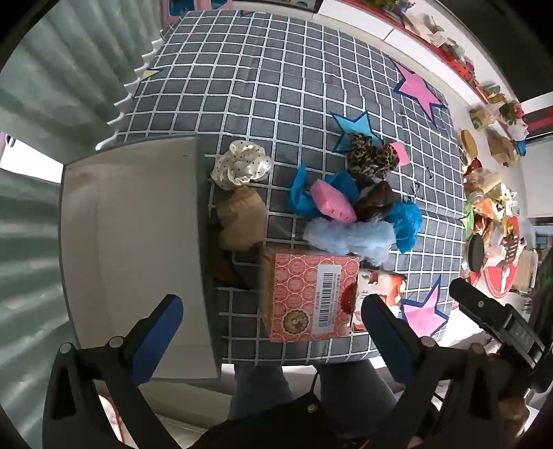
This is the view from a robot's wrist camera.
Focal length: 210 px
real distance the point at <373, 65> to the point at <130, 267> - 65.0 centimetres
larger camera distance the point at <309, 297> or the point at <393, 356> - the point at <309, 297>
the point at <130, 267> z distance from camera - 26.7 centimetres
closest to lens, the point at <207, 412> or the point at <95, 276> - the point at <95, 276>
depth reading for the point at <413, 317> - 35.5 centimetres
the point at <373, 65> camera range - 34.2 centimetres
dist the point at <413, 317> to the point at <207, 412> - 77.5 centimetres
true distance the point at <309, 297> to the point at <95, 276> - 31.0 centimetres
